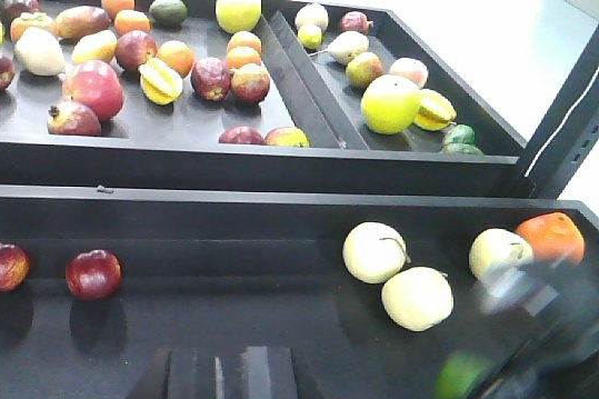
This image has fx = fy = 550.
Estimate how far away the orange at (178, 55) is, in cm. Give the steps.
Actual size ≈ 6.7 cm
Edge pixels: (163, 44), (191, 66)
Size in pixels = √((191 − 163)² + (66 − 44)²) = 36 px
Distance from the camera = focal length × actual size ÷ size in pixels = 550 × 6.7 ÷ 36 = 102.4 cm
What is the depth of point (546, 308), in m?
0.35
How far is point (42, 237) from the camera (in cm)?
70.3
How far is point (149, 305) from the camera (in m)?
0.66
